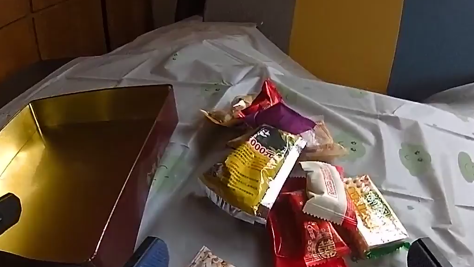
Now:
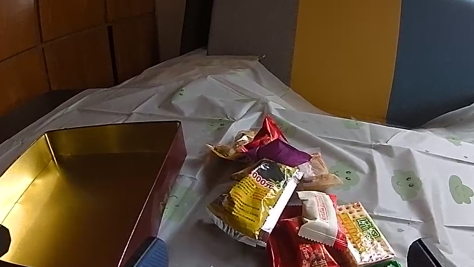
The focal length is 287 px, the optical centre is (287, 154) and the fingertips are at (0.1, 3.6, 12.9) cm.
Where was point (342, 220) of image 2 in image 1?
[350, 195]
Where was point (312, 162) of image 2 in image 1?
[316, 130]
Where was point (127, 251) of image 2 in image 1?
[111, 231]
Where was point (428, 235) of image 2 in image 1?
[438, 216]
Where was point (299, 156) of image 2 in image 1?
[302, 123]
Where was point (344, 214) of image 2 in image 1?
[351, 188]
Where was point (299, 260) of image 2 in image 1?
[304, 240]
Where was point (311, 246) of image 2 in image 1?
[317, 224]
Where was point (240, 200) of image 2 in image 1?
[237, 170]
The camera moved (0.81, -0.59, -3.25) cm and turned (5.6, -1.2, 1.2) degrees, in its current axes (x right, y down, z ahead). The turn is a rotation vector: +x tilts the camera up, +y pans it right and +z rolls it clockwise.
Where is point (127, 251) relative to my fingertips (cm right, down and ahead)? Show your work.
Same point in image 1: (111, 231)
Lens distortion: too large to triangulate
Depth ≈ 19.5 cm
Right of the camera ≈ -12.8 cm
Down from the camera ≈ 7.8 cm
Offset = (right, down, depth) - fingertips = (-12.8, 7.8, 19.5) - (0.1, 3.6, 12.9) = (-12.9, 4.2, 6.6) cm
Is that point where the fingertips would close? no
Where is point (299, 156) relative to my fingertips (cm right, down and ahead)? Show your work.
Same point in image 1: (302, 123)
Lens distortion: small
Without the rotation = (302, 123) rotated by (-5.6, 1.2, -1.2) degrees = (308, 151)
Parallax in x = 308 - 299 = 9 px, too small to triangulate
Depth ≈ 33.8 cm
Right of the camera = (x - centre x) * depth / focal length = (299 - 287) * 33.8 / 287 = 1.4 cm
Down from the camera = (y - centre y) * depth / focal length = (156 - 154) * 33.8 / 287 = 0.2 cm
Offset = (right, down, depth) - fingertips = (1.4, 0.2, 33.8) - (0.1, 3.6, 12.9) = (1.3, -3.4, 20.9) cm
Is that point where the fingertips would close? no
